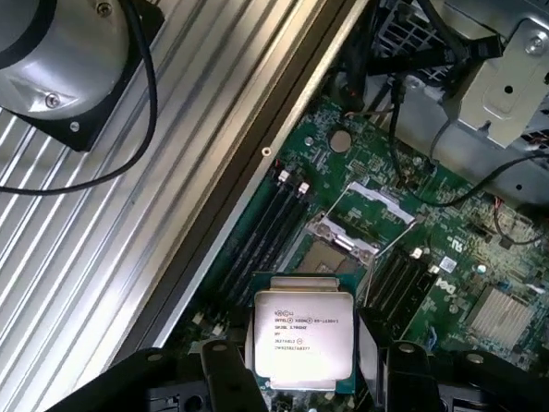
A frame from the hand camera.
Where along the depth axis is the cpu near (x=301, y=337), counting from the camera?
13.9 cm
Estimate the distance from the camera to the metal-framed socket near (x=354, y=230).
33.6 cm
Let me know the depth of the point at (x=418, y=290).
31.8 cm
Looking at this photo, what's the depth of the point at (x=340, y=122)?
33.4 cm
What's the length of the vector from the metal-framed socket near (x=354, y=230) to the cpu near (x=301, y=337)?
20.8 cm
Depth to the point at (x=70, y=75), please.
31.0 cm
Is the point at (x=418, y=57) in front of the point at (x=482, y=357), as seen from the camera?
no
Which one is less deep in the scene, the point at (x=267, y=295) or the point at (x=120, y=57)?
the point at (x=267, y=295)
